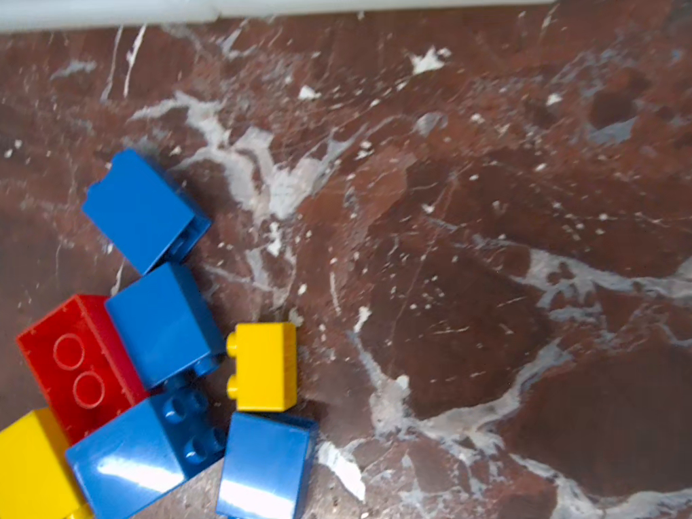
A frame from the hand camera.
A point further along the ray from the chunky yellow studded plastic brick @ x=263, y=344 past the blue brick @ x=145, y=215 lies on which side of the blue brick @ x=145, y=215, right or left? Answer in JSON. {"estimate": "left"}
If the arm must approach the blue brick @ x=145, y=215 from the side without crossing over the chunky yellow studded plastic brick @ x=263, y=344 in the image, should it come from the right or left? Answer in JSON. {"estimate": "left"}
